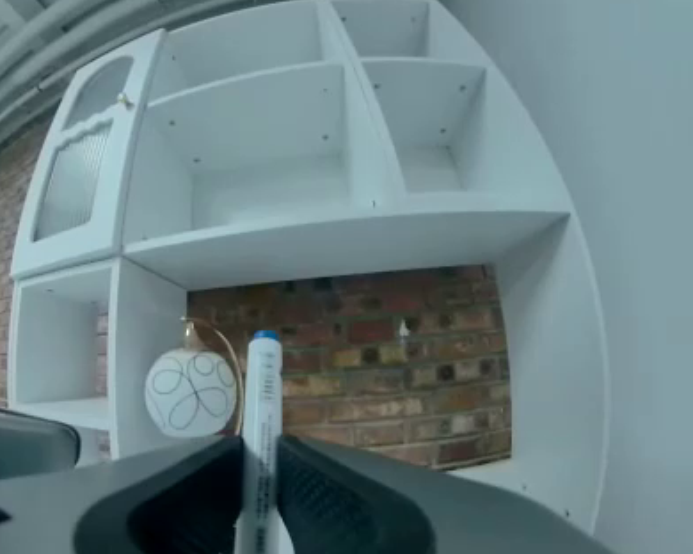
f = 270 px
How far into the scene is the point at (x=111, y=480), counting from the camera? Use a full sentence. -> The distance from the camera to the point at (x=111, y=480) is 3.7cm.
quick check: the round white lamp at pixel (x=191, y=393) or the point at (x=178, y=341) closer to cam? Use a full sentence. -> The nearer to the camera, of the round white lamp at pixel (x=191, y=393) and the point at (x=178, y=341), is the round white lamp at pixel (x=191, y=393).
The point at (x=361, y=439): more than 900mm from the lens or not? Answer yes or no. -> no
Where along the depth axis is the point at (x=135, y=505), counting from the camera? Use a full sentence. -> The range from the camera to the point at (x=135, y=505) is 3.2cm.
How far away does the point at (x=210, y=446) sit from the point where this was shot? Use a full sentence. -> The point at (x=210, y=446) appears at a camera distance of 8.0cm.
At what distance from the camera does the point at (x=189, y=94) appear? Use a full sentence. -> The distance from the camera to the point at (x=189, y=94) is 39.8cm.
